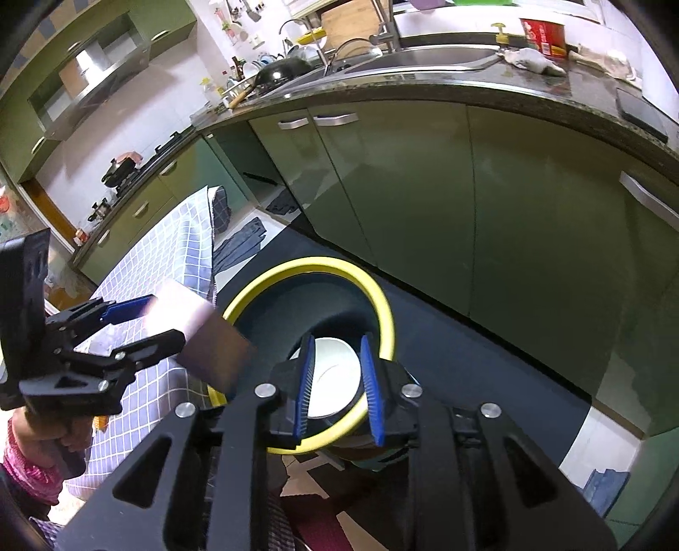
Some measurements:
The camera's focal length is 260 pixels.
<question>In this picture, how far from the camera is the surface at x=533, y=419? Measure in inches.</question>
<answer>21.5in</answer>
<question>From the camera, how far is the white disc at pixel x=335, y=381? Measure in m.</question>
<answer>0.335m</answer>
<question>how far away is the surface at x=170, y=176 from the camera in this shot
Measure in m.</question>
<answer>1.362m</answer>
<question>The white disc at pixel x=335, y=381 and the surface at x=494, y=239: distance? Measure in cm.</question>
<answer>39.2cm</answer>
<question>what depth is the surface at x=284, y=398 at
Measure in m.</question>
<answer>0.079m</answer>
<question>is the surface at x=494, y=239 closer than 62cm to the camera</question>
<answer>yes</answer>
